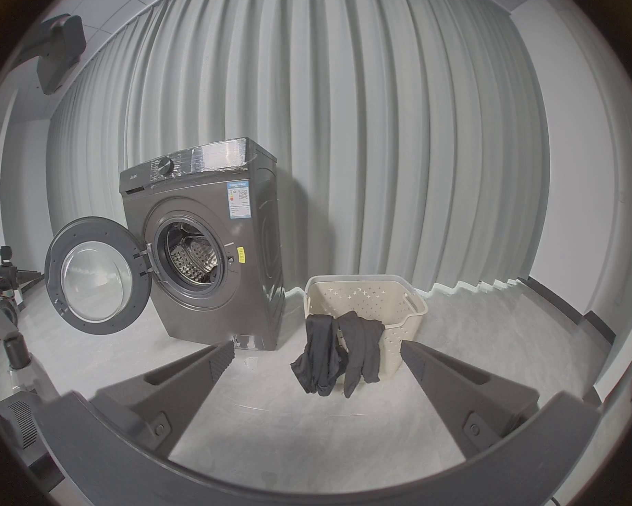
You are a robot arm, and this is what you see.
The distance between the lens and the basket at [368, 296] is 0.718 m.
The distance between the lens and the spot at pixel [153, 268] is 0.579 m.
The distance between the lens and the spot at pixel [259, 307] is 0.642 m.
